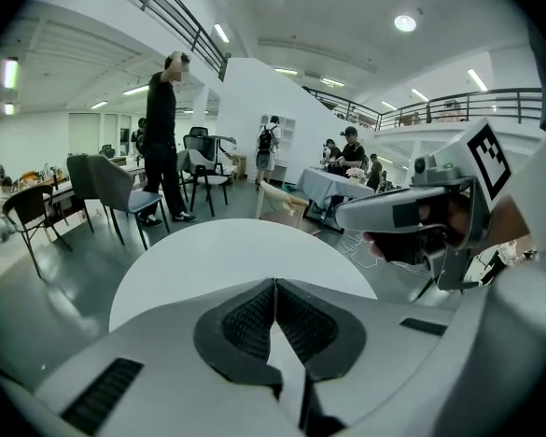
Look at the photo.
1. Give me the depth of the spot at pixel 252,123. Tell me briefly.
Around 3.59 metres.
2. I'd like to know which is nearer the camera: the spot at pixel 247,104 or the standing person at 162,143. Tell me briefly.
Should be the standing person at 162,143.
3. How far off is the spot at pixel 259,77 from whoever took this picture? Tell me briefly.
3.02 metres or so.
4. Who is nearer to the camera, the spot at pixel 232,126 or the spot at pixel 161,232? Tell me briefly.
That's the spot at pixel 161,232.
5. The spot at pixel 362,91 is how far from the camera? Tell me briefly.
It's 5.37 metres away.
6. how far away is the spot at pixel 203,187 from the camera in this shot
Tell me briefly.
Estimated at 2.78 metres.
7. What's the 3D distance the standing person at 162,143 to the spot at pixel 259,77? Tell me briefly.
About 3.95 metres, straight-line.
